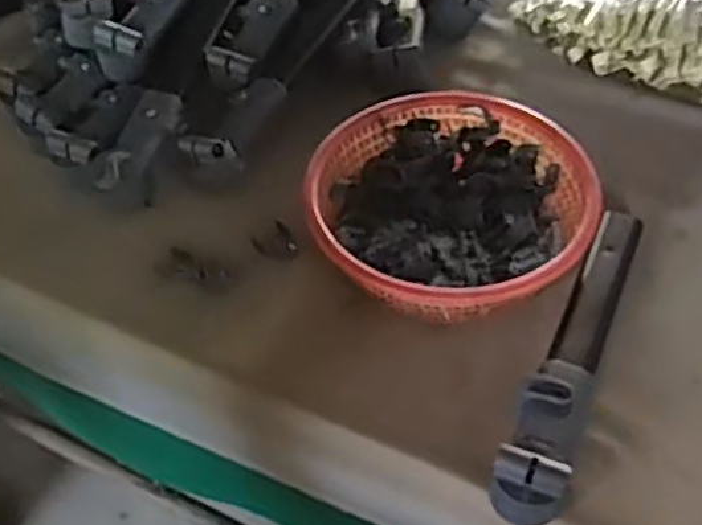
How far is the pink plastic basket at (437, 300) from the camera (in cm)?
93.7
